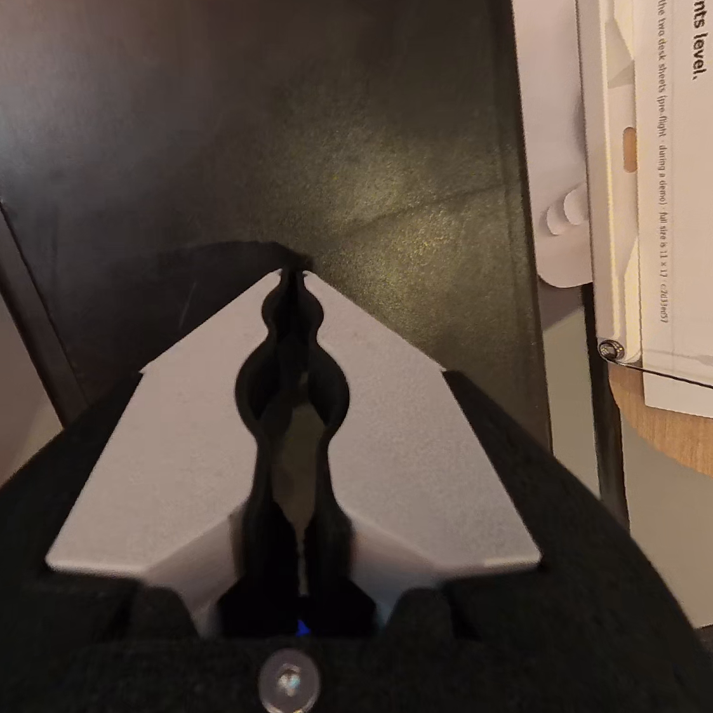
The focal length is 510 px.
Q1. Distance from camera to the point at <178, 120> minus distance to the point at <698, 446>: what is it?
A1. Roughly -16.2 centimetres.

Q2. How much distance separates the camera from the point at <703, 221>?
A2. It's 23.5 centimetres away.

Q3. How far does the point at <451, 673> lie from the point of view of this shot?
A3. It's roughly 5.3 centimetres from the lens.

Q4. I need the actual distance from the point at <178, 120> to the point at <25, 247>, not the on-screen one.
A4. They're about 5.7 centimetres apart.

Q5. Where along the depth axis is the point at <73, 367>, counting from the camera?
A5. Roughly 14.9 centimetres.

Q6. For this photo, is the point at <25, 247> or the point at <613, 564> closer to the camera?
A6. The point at <613, 564> is the nearer one.

